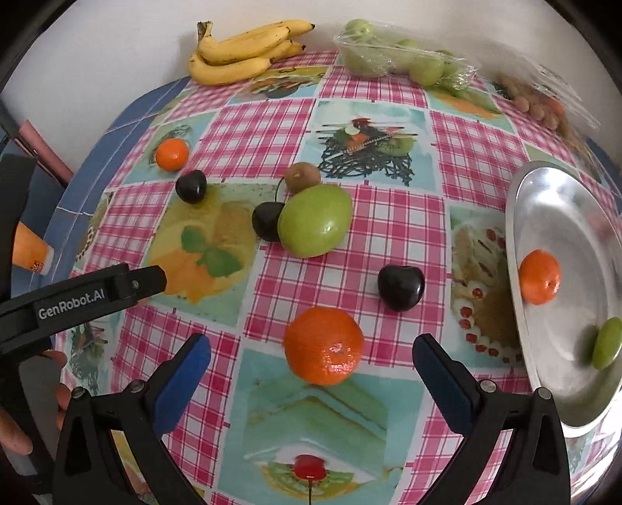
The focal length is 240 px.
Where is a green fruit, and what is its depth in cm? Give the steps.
Location: (316, 218)
Edges: (278, 233), (352, 208)
Apparent size = √((352 - 278)² + (233 - 208)²) = 78 px
Actual size ≈ 4.7 cm
Depth = focal length · actual size / apparent size = 240 · 4.7 / 78 = 14.5 cm
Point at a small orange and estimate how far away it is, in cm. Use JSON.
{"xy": [171, 153], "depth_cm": 19.6}
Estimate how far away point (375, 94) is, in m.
0.214
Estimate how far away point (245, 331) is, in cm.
14.8
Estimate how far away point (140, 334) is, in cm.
15.9
